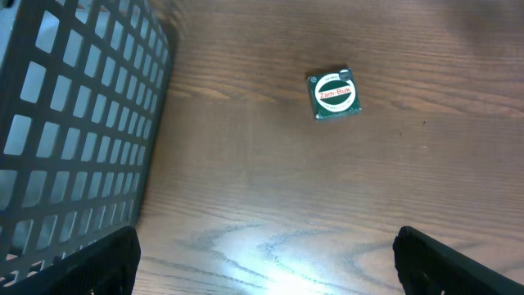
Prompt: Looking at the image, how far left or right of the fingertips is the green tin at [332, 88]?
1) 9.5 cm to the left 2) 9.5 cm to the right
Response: 2)

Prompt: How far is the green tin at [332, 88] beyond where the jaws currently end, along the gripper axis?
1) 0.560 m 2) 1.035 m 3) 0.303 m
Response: 3)

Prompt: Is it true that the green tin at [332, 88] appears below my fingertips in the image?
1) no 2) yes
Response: 1)

